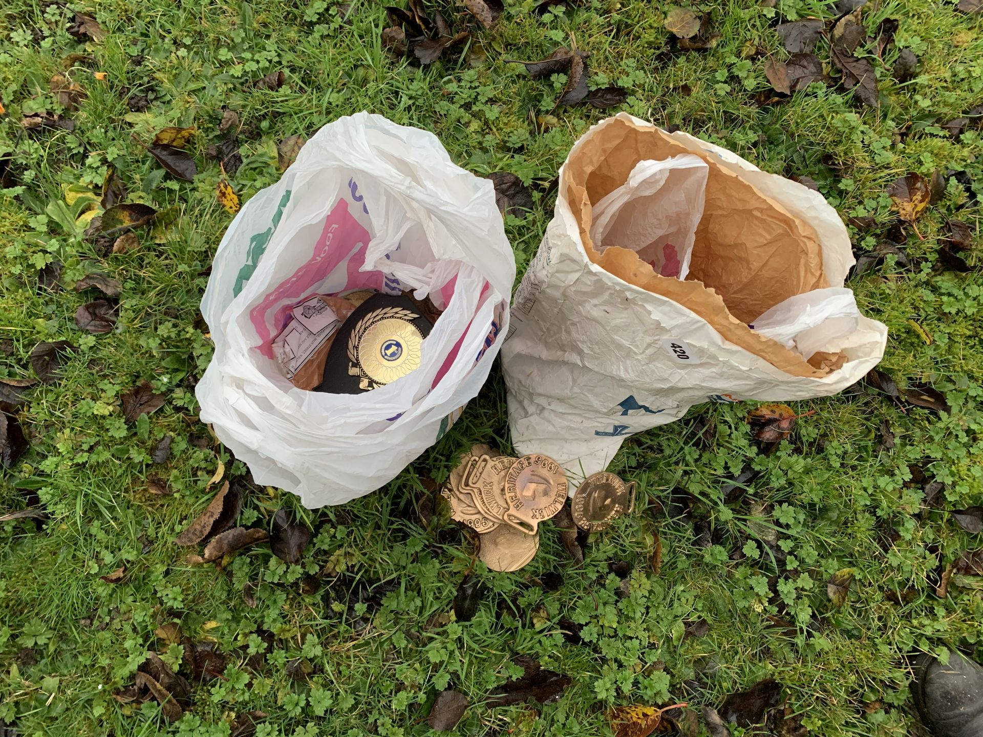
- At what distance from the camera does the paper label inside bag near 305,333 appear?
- Approx. 572 millimetres
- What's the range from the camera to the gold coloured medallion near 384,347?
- Approx. 570 millimetres
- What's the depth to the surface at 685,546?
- Approx. 623 millimetres
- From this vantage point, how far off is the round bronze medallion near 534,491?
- Approx. 578 millimetres
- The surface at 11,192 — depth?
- Approx. 645 millimetres
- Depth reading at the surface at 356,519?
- Approx. 602 millimetres
